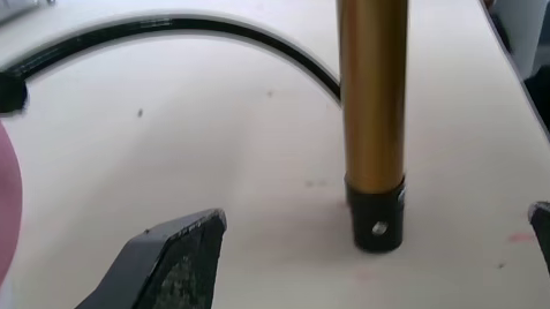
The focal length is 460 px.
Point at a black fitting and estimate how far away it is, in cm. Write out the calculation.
Location: (377, 215)
Endpoints: (352, 218), (402, 216)
Size in pixels = sqrt((402 - 352)^2 + (218 - 216)^2) = 50 px
Real size ≈ 2.5 cm
Distance from the camera = focal length * real size / size in pixels = 460 * 2.5 / 50 = 23.0 cm
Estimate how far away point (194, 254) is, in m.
0.08
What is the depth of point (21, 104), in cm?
13.6
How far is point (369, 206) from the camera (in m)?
0.22
